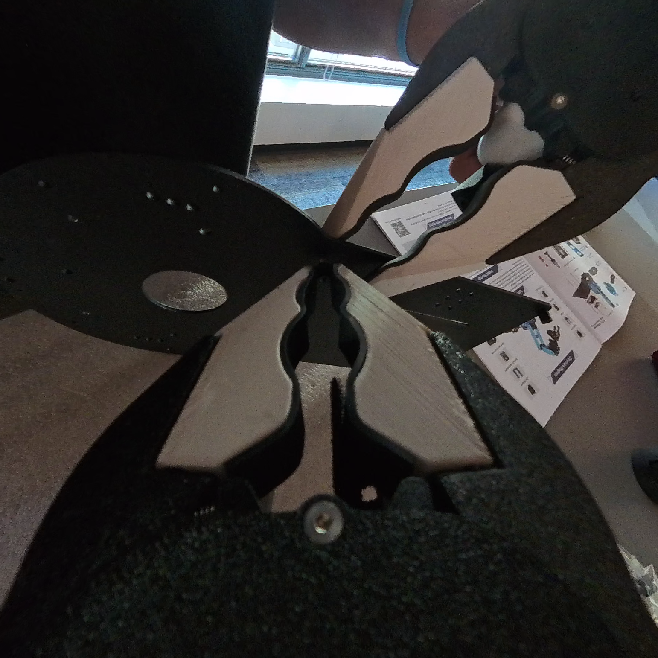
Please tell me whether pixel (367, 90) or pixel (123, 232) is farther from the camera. pixel (367, 90)
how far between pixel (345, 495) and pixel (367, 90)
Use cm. 262.8 centimeters
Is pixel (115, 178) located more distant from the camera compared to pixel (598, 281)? no
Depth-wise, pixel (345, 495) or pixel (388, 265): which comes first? pixel (388, 265)
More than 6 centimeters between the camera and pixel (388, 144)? yes
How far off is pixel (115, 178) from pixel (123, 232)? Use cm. 2.6 centimeters
